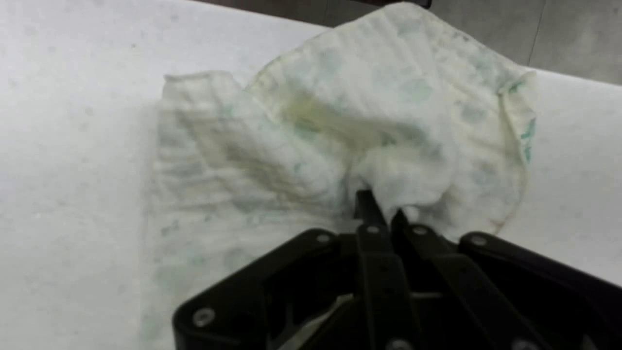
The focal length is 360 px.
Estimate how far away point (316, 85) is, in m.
0.152
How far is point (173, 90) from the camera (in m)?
0.158
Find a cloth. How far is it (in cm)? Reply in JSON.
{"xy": [387, 111], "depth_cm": 15.0}
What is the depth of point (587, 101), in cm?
17.2
